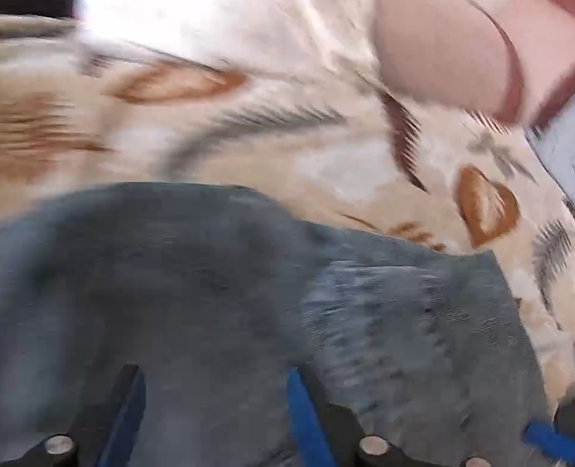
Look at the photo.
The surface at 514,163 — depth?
20.6 inches.
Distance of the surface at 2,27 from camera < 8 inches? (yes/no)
No.
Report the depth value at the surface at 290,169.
About 12.3 inches.
